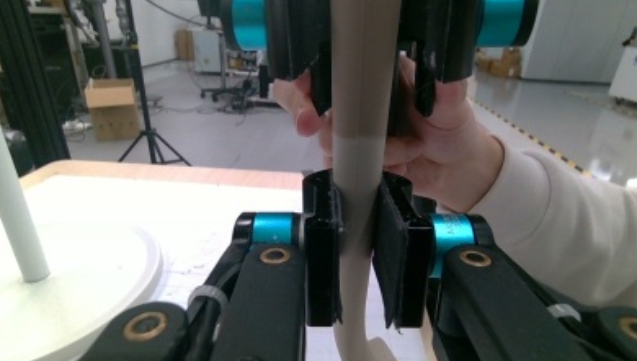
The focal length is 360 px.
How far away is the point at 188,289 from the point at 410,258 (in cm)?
30.0

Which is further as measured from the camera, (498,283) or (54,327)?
(54,327)

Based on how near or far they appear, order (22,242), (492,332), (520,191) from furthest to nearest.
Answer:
(22,242), (520,191), (492,332)

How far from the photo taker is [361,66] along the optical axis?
79mm

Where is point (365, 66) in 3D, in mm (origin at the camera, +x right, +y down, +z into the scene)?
(10, -25, 79)

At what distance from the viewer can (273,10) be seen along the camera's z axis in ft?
0.264

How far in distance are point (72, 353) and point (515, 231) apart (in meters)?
0.335

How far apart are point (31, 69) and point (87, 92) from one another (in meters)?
1.354

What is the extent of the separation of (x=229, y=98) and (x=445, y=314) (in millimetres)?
3820

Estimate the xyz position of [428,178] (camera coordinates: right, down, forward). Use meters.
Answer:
(0.070, -0.001, 0.226)

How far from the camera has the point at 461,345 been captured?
7.0 centimetres

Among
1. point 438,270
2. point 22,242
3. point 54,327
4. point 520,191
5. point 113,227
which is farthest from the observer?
point 113,227

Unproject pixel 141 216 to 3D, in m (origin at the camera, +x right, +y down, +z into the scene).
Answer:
(-0.220, 0.045, 0.440)

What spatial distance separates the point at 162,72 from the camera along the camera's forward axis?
15.162 ft

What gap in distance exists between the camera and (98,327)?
0.270 meters

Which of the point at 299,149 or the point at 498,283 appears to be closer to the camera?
the point at 498,283

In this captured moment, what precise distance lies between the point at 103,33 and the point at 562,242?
148.17 inches

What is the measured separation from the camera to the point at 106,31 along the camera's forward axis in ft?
10.225

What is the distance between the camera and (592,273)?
0.849 feet

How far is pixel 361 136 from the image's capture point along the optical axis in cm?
8.6

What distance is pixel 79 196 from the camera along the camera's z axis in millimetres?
476

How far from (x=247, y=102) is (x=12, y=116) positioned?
5.984ft

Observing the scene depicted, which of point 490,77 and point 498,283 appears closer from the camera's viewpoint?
point 498,283
